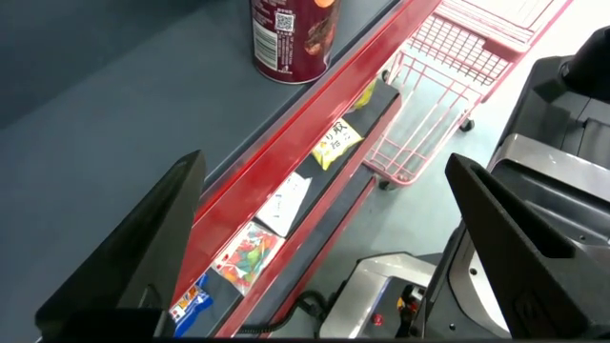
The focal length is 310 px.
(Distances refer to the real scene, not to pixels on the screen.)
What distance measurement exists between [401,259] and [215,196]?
2.789ft

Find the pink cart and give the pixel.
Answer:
[448,86]

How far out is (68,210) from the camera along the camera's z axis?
0.630 ft

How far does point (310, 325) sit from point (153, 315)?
3.324ft

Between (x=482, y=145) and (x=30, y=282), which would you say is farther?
(x=482, y=145)

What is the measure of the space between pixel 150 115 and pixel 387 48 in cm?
23.1

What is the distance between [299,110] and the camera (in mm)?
243

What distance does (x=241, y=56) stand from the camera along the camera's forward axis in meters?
0.265

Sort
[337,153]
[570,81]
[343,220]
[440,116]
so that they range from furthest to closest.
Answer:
[440,116] → [343,220] → [337,153] → [570,81]

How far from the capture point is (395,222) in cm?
122.8

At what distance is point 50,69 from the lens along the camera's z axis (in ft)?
0.815

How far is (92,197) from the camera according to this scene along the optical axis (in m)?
0.197

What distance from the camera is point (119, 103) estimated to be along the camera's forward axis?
235 millimetres

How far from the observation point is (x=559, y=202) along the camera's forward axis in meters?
0.379

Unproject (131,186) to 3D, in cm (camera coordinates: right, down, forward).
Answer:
(-11.2, 0.6, 20.2)

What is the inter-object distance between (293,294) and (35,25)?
0.892 meters

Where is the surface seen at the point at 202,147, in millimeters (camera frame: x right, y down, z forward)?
(-71, -21, 219)

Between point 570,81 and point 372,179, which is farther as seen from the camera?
point 372,179
